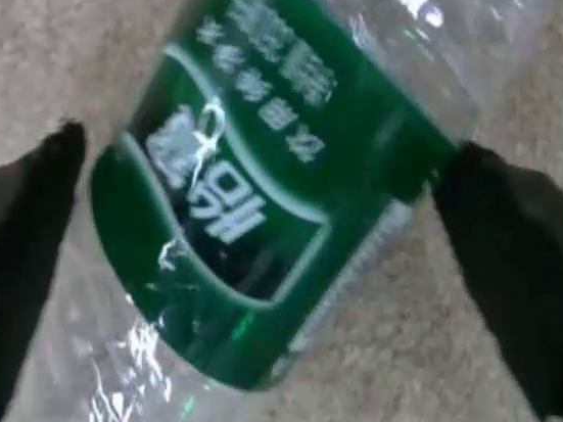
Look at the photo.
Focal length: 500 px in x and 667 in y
What distance is the bottle at (278, 174) from the camera at in inches?
4
What distance is the point at (367, 243) from the camera at in inches?
4
What distance is the point at (89, 311) from the camera at in inches?
6
What distance is the point at (223, 161) from the camera at in inches?
4
What distance is the point at (27, 287) from the camera at in inches?
4
What distance is the point at (542, 231) from the camera at in inches?
4
Distance, the bottle at (278, 174) to the point at (408, 348) in inches?
4
What's the 3D distance the point at (334, 41) to the point at (223, 161) in inches?
1
